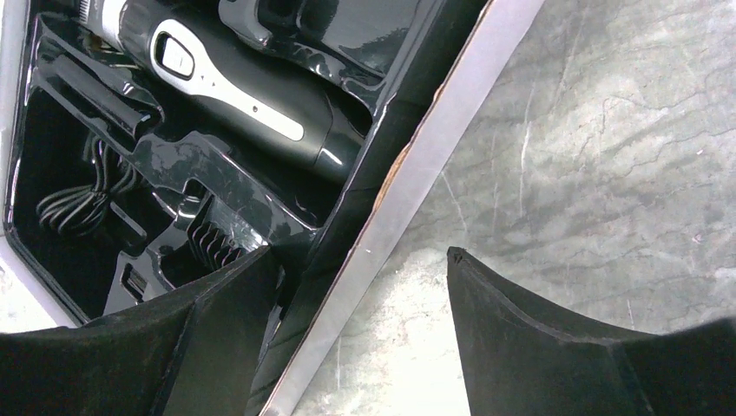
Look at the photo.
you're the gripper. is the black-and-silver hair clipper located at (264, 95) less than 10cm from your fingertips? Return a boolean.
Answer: true
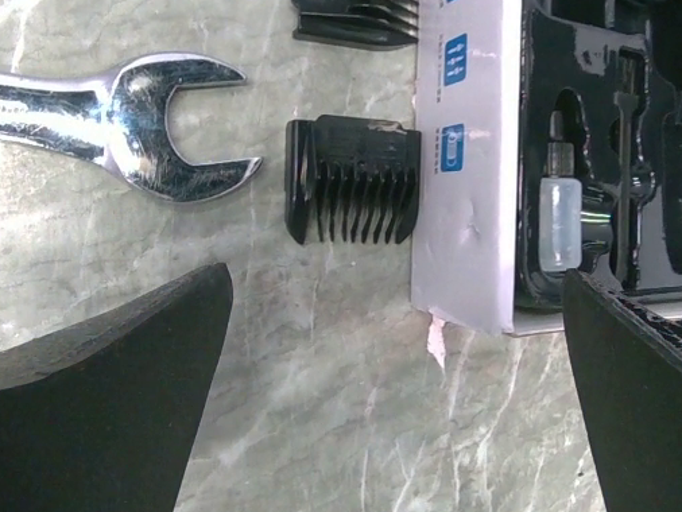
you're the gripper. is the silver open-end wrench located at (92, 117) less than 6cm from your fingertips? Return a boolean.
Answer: false
